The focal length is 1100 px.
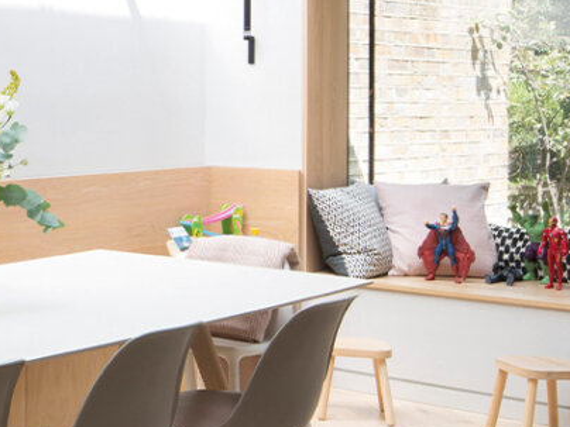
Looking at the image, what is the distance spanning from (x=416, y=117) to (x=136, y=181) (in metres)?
1.51

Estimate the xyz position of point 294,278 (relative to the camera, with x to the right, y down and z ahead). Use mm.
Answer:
(29, 204, 3483)

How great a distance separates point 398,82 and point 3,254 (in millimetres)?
2310

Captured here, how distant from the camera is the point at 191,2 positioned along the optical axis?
5713 millimetres

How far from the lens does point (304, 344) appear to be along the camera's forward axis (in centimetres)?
282

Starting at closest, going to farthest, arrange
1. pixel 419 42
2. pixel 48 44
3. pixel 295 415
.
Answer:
pixel 295 415 → pixel 48 44 → pixel 419 42

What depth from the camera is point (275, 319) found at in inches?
159

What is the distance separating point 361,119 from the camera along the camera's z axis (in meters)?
5.88

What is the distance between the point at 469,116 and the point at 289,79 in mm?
932

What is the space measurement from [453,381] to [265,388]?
2443 millimetres

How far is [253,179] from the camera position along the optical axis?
562 centimetres

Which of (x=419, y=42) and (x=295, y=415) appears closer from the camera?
(x=295, y=415)

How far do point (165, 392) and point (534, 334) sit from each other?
2.70 m

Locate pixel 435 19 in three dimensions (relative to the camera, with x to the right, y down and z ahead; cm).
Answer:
(76, -99, 574)

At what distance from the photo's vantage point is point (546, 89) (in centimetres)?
549

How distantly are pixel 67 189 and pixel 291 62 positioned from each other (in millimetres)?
1353

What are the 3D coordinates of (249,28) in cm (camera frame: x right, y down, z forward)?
(-18, -94, 562)

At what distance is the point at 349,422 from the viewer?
4791 mm

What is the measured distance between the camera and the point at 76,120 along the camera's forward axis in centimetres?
502

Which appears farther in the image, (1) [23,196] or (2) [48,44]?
(2) [48,44]

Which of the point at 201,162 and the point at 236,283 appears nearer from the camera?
the point at 236,283

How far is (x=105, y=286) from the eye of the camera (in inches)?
128

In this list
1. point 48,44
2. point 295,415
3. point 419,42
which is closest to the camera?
point 295,415
